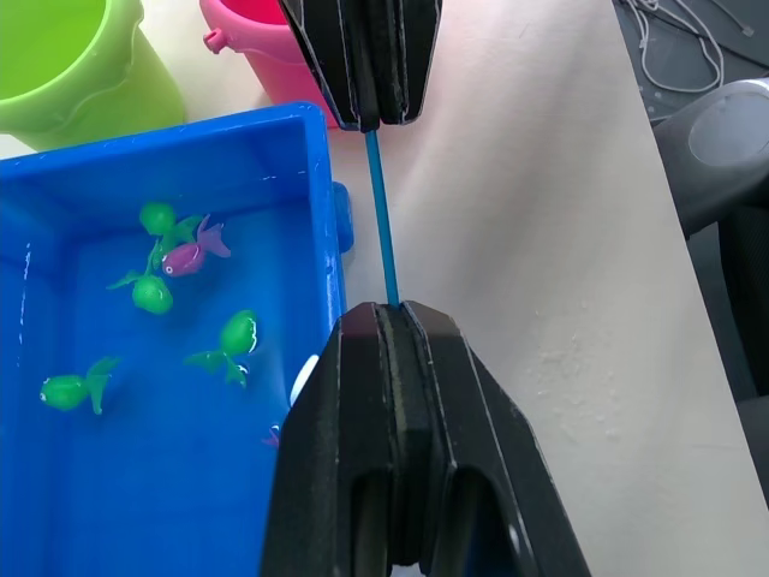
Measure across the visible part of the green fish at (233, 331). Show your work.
Physical size: about 3.4 cm
Edges: (217, 369), (243, 310)
Size in pixels = sqrt((243 - 217)^2 + (369 - 310)^2) = 64 px
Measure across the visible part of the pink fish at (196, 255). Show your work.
Physical size: about 3.4 cm
Edges: (175, 276), (221, 233)
Size in pixels = sqrt((221 - 175)^2 + (276 - 233)^2) = 63 px
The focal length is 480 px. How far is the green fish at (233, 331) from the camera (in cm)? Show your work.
Distance = focal length * physical size / size in pixels = 480 * 3.4 / 64 = 25.5 cm
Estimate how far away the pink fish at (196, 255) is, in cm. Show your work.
Distance = focal length * physical size / size in pixels = 480 * 3.4 / 63 = 25.9 cm
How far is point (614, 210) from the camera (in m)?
0.27
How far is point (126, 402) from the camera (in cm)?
24.8
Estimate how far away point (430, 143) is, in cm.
29.7
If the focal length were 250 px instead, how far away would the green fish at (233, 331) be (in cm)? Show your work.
Distance = focal length * physical size / size in pixels = 250 * 3.4 / 64 = 13.3 cm
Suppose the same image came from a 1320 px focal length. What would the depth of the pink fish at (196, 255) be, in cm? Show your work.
Distance = focal length * physical size / size in pixels = 1320 * 3.4 / 63 = 71.2 cm
